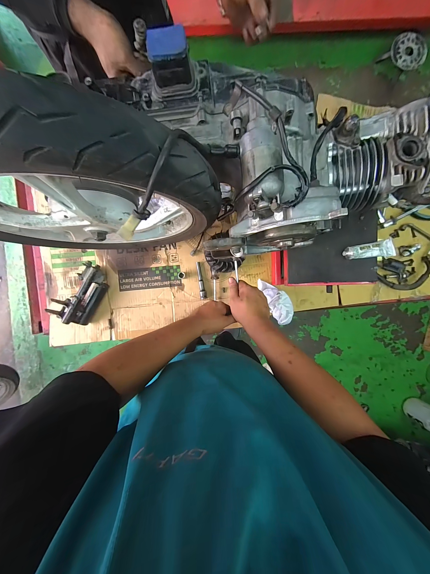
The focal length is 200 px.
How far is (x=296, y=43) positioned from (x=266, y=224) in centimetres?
182.8

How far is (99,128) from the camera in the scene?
7.22 inches

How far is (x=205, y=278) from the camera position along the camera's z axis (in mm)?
650

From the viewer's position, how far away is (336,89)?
1378mm

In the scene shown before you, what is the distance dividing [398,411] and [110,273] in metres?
2.091

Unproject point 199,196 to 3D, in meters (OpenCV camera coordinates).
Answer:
(-0.024, -0.136, 0.296)

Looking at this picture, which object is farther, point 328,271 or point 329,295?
point 329,295

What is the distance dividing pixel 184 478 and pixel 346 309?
5.122 ft

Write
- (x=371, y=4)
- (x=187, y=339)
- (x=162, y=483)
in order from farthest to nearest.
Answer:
(x=371, y=4)
(x=187, y=339)
(x=162, y=483)

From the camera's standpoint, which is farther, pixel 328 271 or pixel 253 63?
pixel 253 63

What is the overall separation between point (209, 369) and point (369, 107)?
2.018 m

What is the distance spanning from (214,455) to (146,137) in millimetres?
312

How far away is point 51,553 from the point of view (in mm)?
106

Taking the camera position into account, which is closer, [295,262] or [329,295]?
[295,262]

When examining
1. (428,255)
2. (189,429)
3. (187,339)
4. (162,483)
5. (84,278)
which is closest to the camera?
(162,483)

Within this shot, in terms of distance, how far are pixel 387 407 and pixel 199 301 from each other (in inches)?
68.57

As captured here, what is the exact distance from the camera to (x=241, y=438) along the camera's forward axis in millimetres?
188

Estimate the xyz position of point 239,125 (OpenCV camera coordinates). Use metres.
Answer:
(0.036, -0.236, 0.289)

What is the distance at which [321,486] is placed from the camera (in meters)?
0.172

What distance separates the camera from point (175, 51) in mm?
264

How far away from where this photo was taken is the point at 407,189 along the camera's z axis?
0.329 meters

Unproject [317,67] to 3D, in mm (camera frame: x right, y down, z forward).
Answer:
(687, -1471, 1326)

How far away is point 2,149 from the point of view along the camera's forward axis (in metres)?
0.169
